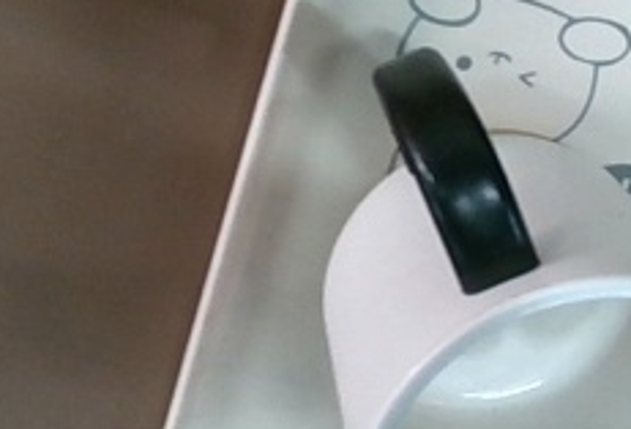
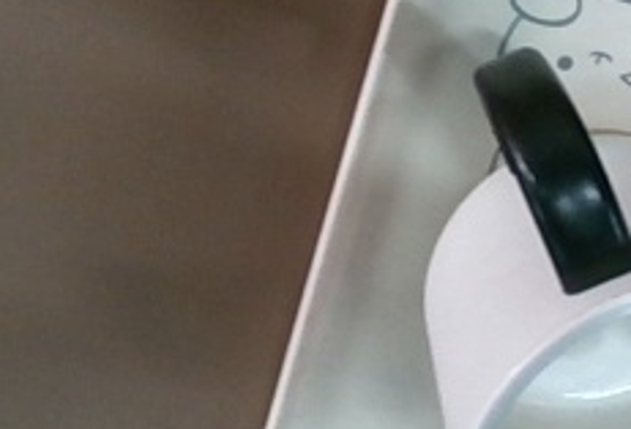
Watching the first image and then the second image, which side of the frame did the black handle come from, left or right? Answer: left
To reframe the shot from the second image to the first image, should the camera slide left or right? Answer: right
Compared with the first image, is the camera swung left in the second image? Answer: yes
